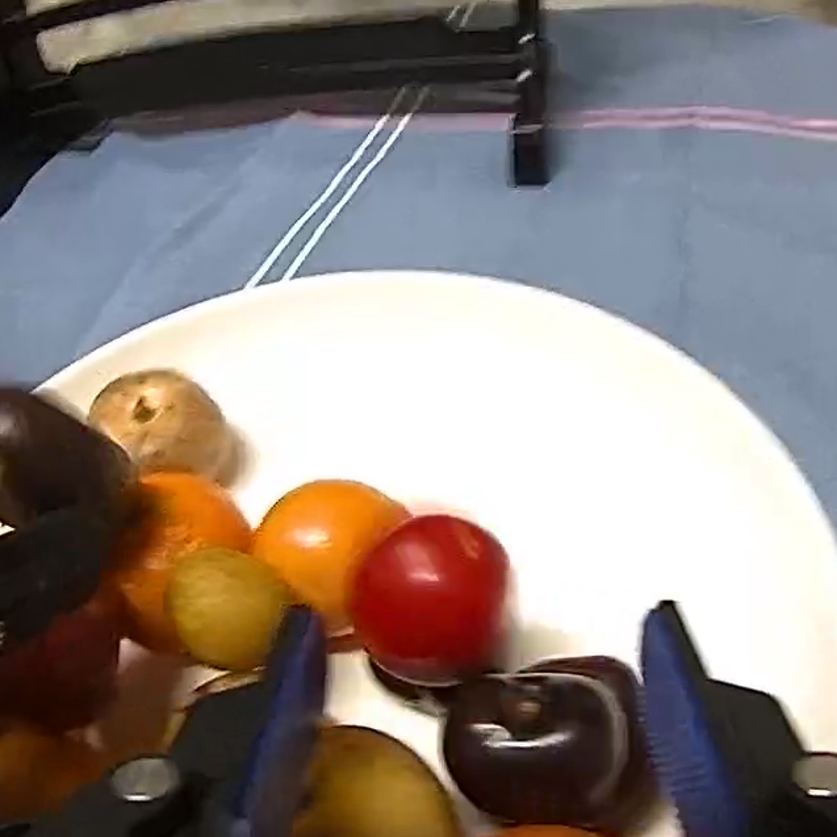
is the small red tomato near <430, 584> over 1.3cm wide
Yes.

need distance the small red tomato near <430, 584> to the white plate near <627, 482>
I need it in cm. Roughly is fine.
8cm.

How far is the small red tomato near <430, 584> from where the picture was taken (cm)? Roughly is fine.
15cm.

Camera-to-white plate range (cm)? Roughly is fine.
21cm.

